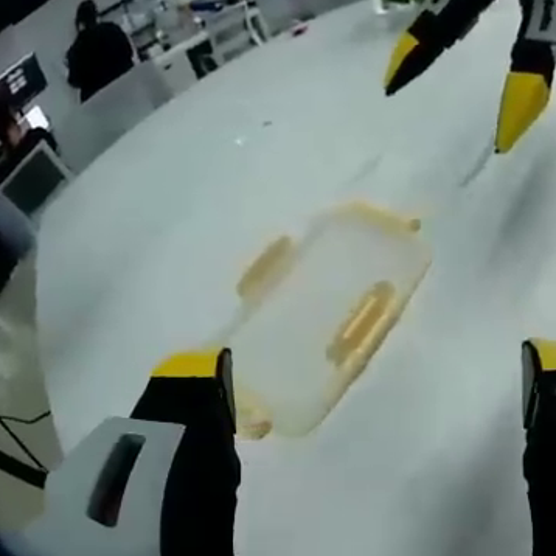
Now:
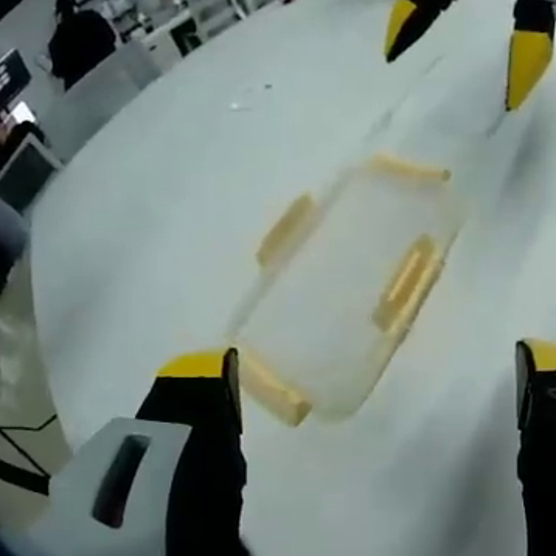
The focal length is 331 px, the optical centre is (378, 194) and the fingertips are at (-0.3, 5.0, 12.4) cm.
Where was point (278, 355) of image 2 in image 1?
[249, 378]
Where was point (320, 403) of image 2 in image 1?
[280, 424]
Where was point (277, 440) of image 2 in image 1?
[242, 451]
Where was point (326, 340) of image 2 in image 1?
[291, 370]
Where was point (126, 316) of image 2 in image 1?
[123, 326]
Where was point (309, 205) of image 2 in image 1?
[288, 246]
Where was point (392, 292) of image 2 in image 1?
[346, 333]
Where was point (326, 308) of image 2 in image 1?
[294, 341]
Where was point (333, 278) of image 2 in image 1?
[302, 315]
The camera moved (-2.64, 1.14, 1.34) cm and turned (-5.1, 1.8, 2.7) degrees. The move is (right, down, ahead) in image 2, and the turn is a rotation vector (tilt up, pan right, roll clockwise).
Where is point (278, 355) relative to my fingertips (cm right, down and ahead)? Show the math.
Same point in image 1: (249, 378)
Lens distortion: too large to triangulate
Depth ≈ 18.2 cm
Right of the camera ≈ -6.2 cm
Down from the camera ≈ 10.0 cm
Offset = (right, down, depth) − fingertips = (-6.2, 10.0, 18.2) − (-0.3, 5.0, 12.4) = (-5.9, 5.0, 5.8) cm
Between the fingers? no
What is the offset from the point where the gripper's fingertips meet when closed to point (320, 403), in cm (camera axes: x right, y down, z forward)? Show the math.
Same point in image 1: (280, 424)
Lens distortion: too large to triangulate
Depth ≈ 15.8 cm
Right of the camera ≈ -3.3 cm
Down from the camera ≈ 11.8 cm
Offset = (right, down, depth) − fingertips = (-3.3, 11.8, 15.8) − (-0.3, 5.0, 12.4) = (-3.0, 6.8, 3.4) cm
Between the fingers? no
